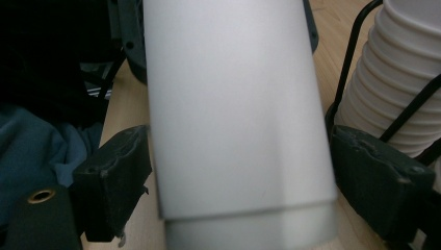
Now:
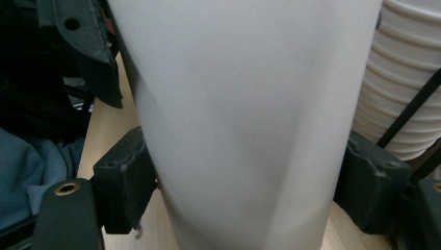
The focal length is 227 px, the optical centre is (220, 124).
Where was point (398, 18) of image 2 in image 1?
[400, 28]
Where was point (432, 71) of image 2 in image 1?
[428, 79]
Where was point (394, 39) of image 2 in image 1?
[396, 47]
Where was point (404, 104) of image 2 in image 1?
[401, 108]
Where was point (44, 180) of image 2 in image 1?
[67, 159]
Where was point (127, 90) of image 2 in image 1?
hidden
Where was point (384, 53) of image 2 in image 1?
[386, 60]
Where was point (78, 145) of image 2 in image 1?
[95, 129]
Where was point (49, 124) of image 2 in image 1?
[71, 109]
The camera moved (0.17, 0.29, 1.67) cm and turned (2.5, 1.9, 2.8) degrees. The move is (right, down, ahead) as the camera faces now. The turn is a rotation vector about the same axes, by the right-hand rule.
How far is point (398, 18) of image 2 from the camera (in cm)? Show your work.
In image 1: (400, 28)
Lens distortion: small
Without the rotation = (400, 28) rotated by (-2.5, -1.9, -2.8) degrees = (381, 34)
Parallax in x = 381 - 398 = -17 px
Pixels from centre = 381 - 220 = 161 px
Depth = (focal length · move right - pixels from centre · move ahead) / parallax = (227 · 0.17 - 161 · 1.67) / (-17) = (38.59 - 268.87) / (-17) = -230.28 / (-17) = 13.5 cm
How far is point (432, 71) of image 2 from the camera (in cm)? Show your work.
In image 1: (428, 79)
Lens distortion: small
Without the rotation = (428, 79) rotated by (-2.5, -1.9, -2.8) degrees = (411, 81)
Parallax in x = 411 - 432 = -21 px
Pixels from centre = 411 - 220 = 191 px
Depth = (focal length · move right - pixels from centre · move ahead) / parallax = (227 · 0.17 - 191 · 1.67) / (-21) = (38.59 - 318.97) / (-21) = -280.38 / (-21) = 13.4 cm
